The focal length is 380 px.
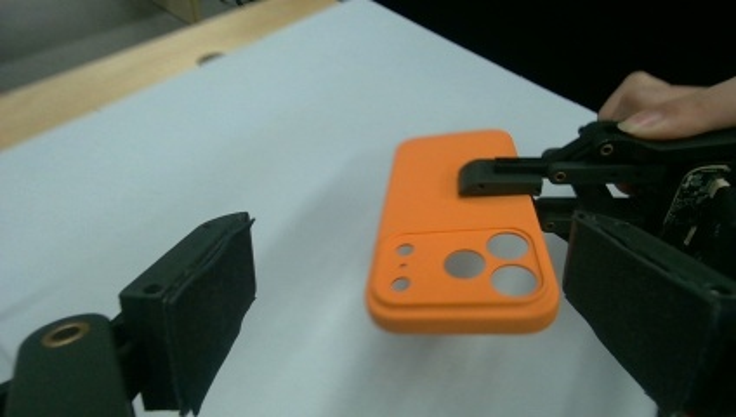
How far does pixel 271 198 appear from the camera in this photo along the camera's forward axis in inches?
12.29

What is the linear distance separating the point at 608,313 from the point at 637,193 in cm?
14.0

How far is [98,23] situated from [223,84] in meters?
1.527

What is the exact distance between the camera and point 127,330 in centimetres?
6.1

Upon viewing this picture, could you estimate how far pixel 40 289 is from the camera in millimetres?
239

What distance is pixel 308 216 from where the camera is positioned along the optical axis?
308 millimetres

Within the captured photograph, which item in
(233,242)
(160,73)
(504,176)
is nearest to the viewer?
(233,242)

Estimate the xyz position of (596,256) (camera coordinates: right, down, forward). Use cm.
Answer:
(4.8, 1.0, 7.9)

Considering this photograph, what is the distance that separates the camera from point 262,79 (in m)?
0.405

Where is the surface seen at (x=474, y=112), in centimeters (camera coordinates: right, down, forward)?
(12.4, -11.1, 43.4)

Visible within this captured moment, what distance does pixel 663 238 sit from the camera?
18.0 centimetres

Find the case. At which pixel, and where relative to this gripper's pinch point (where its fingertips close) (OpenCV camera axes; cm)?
(460, 235), offset (3.2, 0.6, 5.9)

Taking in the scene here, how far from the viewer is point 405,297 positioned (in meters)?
0.148

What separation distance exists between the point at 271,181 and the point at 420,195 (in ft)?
0.545

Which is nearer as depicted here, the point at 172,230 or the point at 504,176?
the point at 504,176

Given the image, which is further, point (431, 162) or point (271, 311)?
point (271, 311)

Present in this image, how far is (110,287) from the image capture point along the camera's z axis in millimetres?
247
